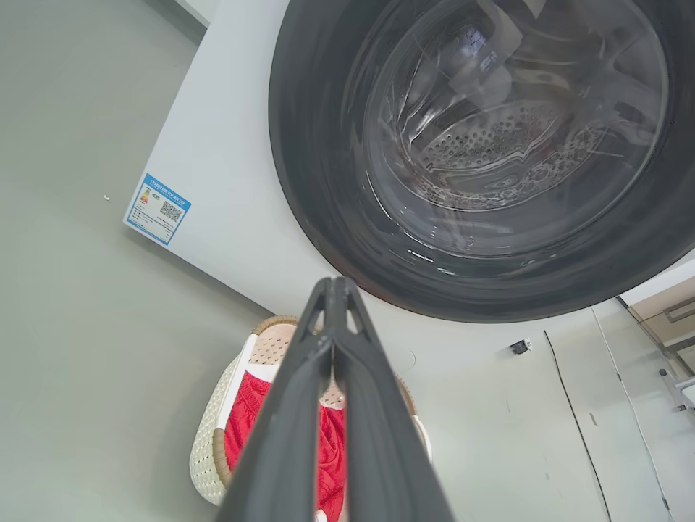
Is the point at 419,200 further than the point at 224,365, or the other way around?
the point at 224,365

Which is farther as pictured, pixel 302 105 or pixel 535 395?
pixel 535 395

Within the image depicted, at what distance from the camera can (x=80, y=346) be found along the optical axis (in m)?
0.418

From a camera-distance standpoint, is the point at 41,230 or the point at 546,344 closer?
the point at 41,230

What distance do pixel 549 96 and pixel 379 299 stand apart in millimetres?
332

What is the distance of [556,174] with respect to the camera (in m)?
0.437

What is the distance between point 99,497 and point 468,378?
3.025 ft

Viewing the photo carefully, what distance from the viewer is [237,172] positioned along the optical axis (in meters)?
0.437

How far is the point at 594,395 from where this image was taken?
1680mm

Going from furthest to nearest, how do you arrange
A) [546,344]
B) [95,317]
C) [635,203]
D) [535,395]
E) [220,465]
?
1. [546,344]
2. [535,395]
3. [95,317]
4. [635,203]
5. [220,465]

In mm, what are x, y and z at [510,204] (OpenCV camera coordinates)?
(212, -72, 468)

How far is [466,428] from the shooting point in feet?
2.918

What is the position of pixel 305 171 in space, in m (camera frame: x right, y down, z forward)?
(-0.046, -0.099, 0.397)

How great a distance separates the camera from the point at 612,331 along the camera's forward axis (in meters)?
2.473

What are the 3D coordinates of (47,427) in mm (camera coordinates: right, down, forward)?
(-329, 182, 352)

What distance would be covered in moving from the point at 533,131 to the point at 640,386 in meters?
2.681

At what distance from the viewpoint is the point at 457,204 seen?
1.544 feet

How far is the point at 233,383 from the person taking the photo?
38.3cm

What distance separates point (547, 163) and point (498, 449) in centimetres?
82.0

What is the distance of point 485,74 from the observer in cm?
37.8

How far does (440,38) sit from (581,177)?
0.770 ft

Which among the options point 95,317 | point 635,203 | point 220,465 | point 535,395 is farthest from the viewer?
point 535,395

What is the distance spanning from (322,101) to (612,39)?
26.6cm
